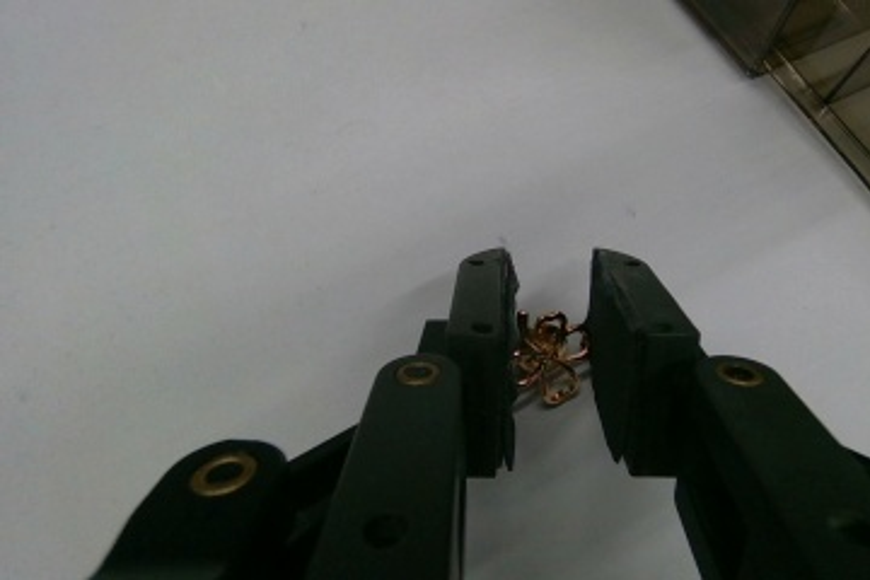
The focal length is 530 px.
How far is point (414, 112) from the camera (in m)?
0.139
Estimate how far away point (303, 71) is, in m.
0.144
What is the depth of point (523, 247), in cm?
12.4
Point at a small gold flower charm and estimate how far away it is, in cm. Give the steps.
Location: (544, 373)
Opposite edges: (551, 312), (551, 404)
Size in the image = 404 - 312 = 92 px
True size ≈ 1.8 cm
Depth = focal length * true size / size in the image = 530 * 1.8 / 92 = 10.4 cm
